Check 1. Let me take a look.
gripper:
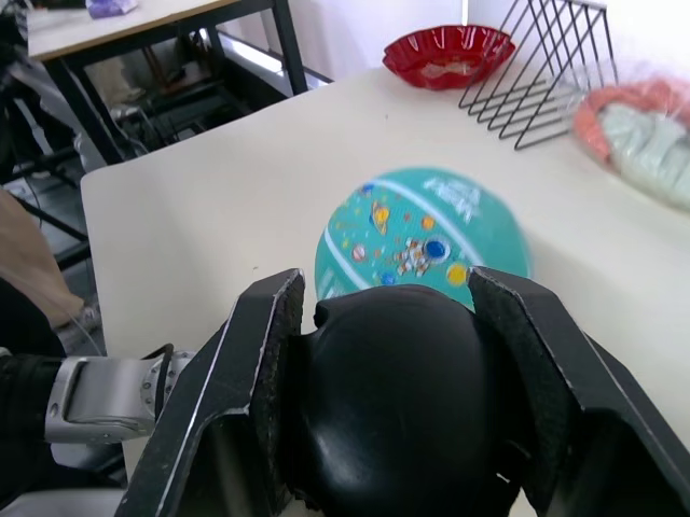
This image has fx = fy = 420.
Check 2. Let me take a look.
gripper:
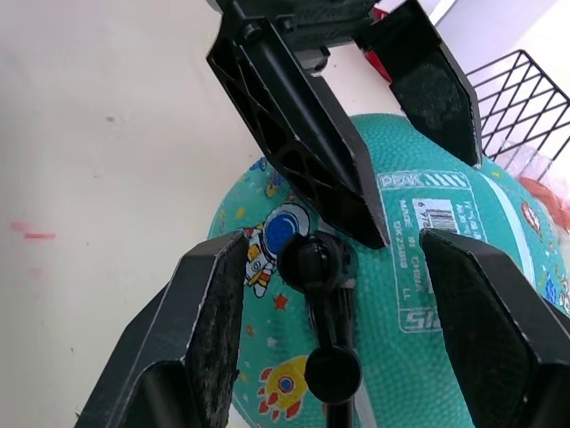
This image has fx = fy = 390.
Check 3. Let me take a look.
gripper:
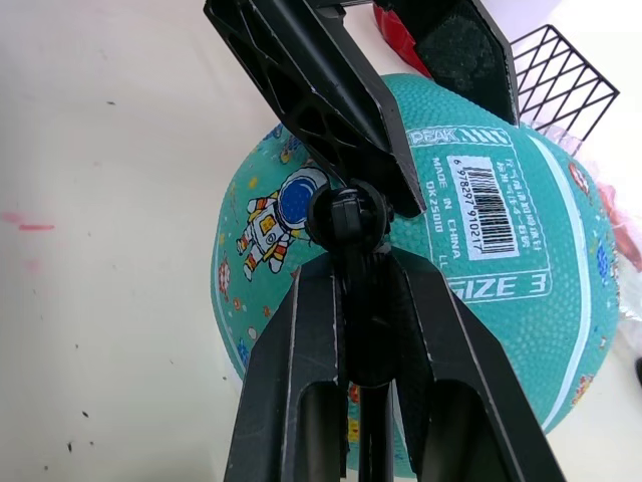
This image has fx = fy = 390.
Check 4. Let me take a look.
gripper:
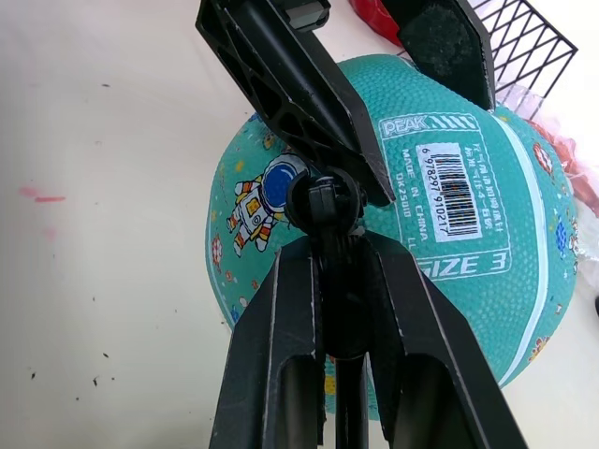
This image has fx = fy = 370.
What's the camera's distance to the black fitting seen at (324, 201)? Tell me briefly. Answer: Depth: 3 in.
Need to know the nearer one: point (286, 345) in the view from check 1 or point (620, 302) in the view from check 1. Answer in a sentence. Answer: That would be point (286, 345) in the view from check 1.
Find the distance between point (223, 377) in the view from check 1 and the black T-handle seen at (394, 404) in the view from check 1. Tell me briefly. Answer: Around 1 in, point to point.
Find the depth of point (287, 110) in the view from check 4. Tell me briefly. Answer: Around 4 in.
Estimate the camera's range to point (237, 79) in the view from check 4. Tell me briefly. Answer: Somewhere near 5 in.
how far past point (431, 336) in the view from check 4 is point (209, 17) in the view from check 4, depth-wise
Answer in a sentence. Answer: I'd say 2 in.
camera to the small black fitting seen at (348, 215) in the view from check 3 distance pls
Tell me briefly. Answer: Depth: 3 in.
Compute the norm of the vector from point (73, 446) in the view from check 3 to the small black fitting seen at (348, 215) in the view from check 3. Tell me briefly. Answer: Around 6 in.
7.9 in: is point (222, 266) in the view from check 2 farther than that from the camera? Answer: No
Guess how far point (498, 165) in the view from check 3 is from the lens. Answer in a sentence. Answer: Point (498, 165) in the view from check 3 sits about 4 in away.
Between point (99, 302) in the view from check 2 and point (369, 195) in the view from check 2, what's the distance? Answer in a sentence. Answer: I'd say 6 in.
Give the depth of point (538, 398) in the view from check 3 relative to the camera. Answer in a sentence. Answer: I'd say 4 in.
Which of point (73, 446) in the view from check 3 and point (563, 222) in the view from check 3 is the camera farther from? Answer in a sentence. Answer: Point (73, 446) in the view from check 3, it's more distant.
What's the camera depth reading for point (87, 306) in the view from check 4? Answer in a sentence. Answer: It's roughly 7 in from the lens.
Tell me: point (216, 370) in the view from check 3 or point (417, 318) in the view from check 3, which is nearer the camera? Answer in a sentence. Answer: The closer one is point (417, 318) in the view from check 3.
